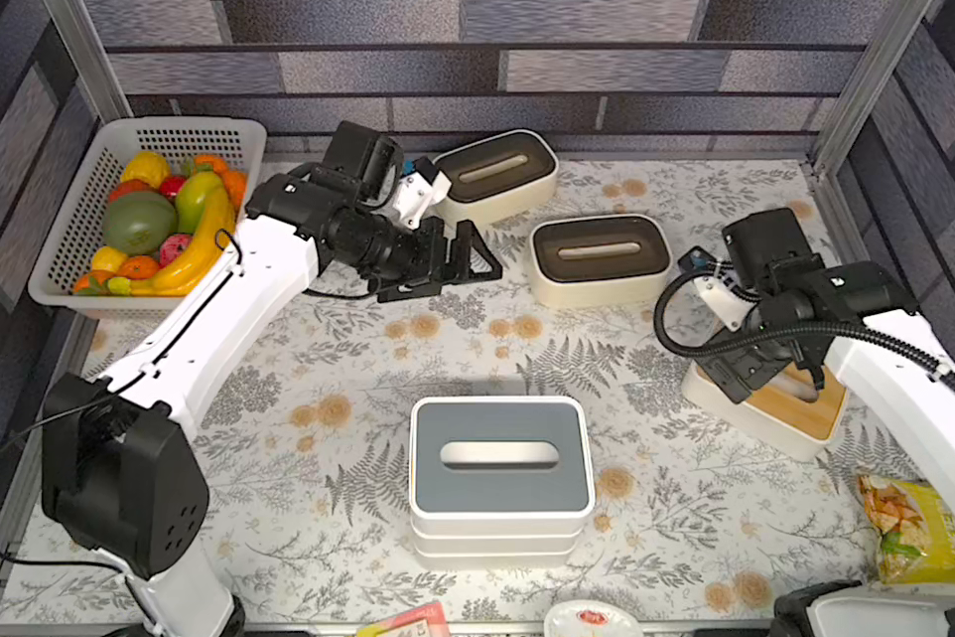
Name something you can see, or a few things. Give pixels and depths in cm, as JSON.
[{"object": "green toy mango", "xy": [141, 223], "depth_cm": 101.9}]
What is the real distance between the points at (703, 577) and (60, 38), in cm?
111.2
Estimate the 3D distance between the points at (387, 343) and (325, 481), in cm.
20.6
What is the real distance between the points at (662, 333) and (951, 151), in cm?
59.6
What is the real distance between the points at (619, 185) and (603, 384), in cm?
37.2
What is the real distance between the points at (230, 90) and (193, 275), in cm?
34.3
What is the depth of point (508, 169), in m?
1.151
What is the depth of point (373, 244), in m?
0.688
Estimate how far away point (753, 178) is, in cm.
121.4
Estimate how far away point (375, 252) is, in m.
0.690
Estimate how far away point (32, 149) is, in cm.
97.2
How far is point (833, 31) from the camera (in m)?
1.095
